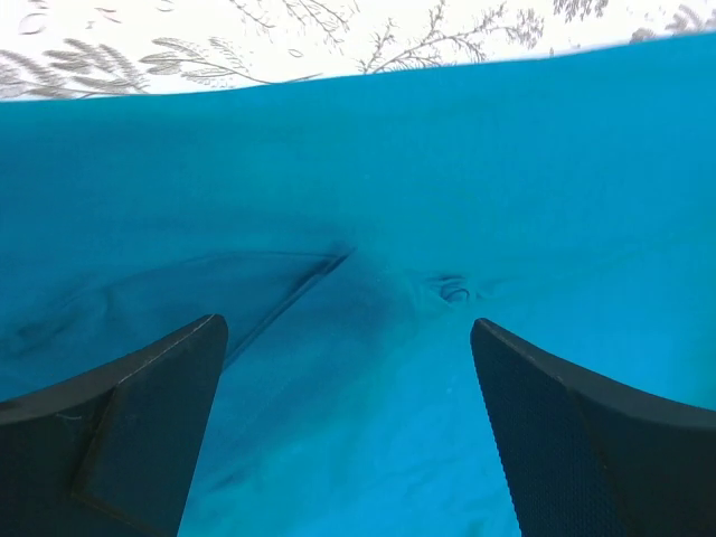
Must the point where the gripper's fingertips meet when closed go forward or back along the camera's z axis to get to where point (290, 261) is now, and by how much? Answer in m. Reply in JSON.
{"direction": "forward", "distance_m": 0.034}

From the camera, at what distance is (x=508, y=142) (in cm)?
21.1

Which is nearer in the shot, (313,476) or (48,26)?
(48,26)

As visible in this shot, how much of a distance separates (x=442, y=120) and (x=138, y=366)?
6.29 inches

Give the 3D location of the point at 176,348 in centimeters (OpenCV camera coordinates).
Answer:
(-4.3, 1.9, 10.9)

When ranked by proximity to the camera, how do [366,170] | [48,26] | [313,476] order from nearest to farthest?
1. [48,26]
2. [366,170]
3. [313,476]

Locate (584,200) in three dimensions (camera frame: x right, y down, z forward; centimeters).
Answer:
(12.9, -3.9, 23.8)

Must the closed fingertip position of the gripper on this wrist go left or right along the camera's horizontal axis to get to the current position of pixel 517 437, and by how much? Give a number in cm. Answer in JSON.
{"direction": "right", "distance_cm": 4.3}

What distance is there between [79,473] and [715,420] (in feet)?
0.334

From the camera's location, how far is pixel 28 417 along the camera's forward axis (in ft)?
0.207

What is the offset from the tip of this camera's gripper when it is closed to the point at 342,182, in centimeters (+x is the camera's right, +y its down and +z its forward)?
(-0.1, -5.6, 3.5)

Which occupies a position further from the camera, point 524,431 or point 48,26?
point 48,26

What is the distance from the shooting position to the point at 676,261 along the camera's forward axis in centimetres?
28.2

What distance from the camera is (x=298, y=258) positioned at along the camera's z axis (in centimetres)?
18.4

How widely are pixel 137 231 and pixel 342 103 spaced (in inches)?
3.68

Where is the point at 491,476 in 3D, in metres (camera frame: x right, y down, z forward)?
(0.085, 0.122, 0.261)

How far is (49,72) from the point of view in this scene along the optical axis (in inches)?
5.49

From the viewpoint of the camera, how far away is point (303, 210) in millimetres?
181

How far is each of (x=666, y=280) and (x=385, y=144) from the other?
222 mm

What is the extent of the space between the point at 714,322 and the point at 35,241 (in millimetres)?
414

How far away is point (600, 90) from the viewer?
225 millimetres

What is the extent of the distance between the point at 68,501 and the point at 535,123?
0.748 ft

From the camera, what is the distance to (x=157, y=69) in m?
0.151

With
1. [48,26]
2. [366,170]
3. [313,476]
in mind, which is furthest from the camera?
[313,476]

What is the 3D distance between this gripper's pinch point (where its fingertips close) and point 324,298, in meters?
0.045

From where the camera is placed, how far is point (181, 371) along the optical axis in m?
0.112
